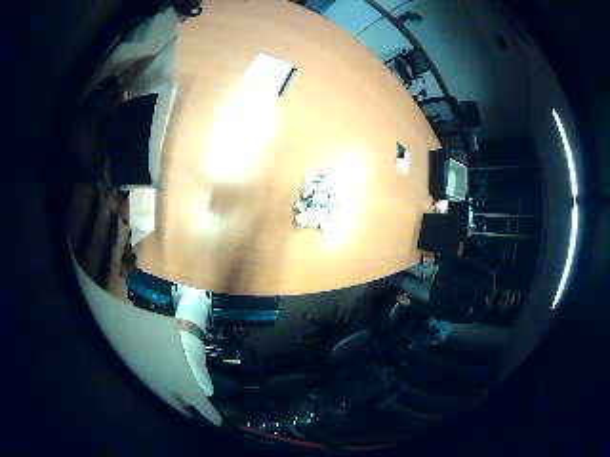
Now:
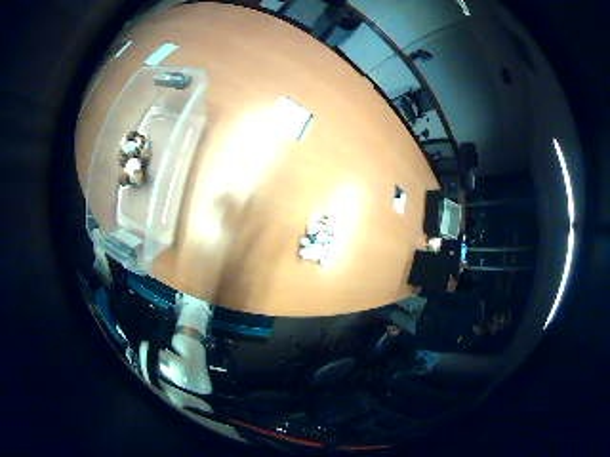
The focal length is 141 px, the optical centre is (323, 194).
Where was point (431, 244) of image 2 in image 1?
[438, 207]
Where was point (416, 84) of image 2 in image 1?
[408, 45]
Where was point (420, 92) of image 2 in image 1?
[413, 53]
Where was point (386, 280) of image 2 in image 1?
[394, 247]
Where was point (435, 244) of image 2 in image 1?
[442, 207]
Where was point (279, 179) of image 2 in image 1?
[264, 140]
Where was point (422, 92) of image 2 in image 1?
[415, 53]
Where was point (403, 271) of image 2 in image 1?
[411, 236]
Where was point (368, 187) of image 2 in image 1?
[368, 144]
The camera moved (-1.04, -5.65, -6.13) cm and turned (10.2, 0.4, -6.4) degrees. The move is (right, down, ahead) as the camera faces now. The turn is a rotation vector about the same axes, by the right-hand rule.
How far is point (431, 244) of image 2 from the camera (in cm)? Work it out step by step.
Same point in image 1: (438, 207)
Lens distortion: too large to triangulate
Depth by eye ≈ 104.7 cm
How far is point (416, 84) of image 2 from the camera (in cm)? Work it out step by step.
Same point in image 1: (408, 45)
Lens distortion: too large to triangulate
Depth by eye ≈ 170.1 cm
